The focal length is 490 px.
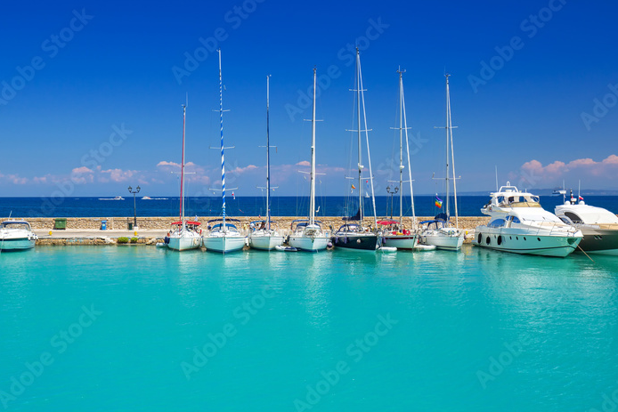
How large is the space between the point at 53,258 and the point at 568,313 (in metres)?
33.9

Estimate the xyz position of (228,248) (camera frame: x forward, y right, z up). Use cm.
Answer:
(4016, -670, -355)

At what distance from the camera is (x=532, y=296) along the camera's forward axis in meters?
25.7

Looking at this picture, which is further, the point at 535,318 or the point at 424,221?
the point at 424,221

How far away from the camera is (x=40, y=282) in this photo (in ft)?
88.5

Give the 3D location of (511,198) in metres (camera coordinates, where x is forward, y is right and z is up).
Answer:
(44.91, 17.83, 0.60)

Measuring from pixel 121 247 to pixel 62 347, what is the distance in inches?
1132

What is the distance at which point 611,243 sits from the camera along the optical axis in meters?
39.5

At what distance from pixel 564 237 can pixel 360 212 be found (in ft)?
54.0

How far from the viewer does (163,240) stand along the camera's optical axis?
45.4 meters

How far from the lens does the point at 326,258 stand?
3934 cm

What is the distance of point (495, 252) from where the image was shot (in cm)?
4373

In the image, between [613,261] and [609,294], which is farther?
[613,261]

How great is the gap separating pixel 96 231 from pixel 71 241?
659 cm

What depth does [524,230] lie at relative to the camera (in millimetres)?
41116

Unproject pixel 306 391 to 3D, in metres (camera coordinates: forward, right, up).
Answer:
(13.41, -0.08, -5.07)

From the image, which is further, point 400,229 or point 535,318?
point 400,229

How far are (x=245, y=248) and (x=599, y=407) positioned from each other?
32647 millimetres

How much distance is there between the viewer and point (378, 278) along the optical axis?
30.8 metres

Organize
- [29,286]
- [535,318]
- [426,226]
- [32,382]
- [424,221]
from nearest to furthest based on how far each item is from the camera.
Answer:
[32,382]
[535,318]
[29,286]
[426,226]
[424,221]

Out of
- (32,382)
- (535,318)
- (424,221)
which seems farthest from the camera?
(424,221)

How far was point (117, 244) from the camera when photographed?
147 ft

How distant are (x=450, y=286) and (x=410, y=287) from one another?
2.39m
